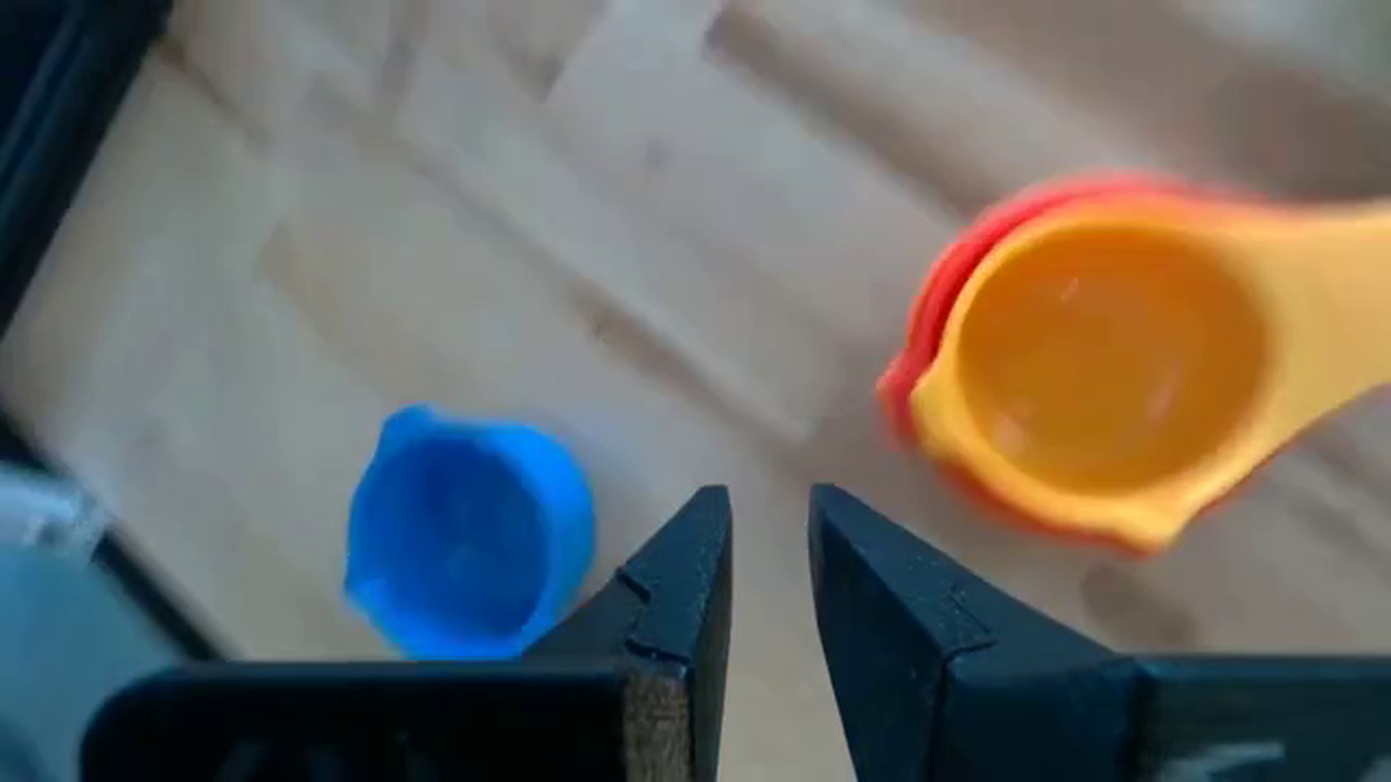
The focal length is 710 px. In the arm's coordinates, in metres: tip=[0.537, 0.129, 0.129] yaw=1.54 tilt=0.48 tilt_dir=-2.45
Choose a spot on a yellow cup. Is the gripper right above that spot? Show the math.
Yellow cup: pixel (1111, 357)
Going straight down, the gripper lands at: (871, 448)
Error right in the picture ≈ 0.062 m
Error up in the picture ≈ 0.028 m
Picture right, in the arm's axes = (cos(yaw), sin(yaw)) = (cos(1.54), sin(1.54)) = (0.031, 1.000)
Picture up, in the arm's axes = (-sin(yaw), cos(yaw)) = (-1.000, 0.031)
Move = error right × picture right + error up × picture up = 0.062 × (0.031, 1.000) + 0.028 × (-1.000, 0.031) = (-0.026, 0.063) m
New position = tip + move = (0.537, 0.129) + (-0.026, 0.063) = (0.511, 0.192) m
Length of the move = √((-0.026)² + 0.063²) = 0.068 m
Lined up (within 0.02 m)? 0.068 ≥ 0.02, so no
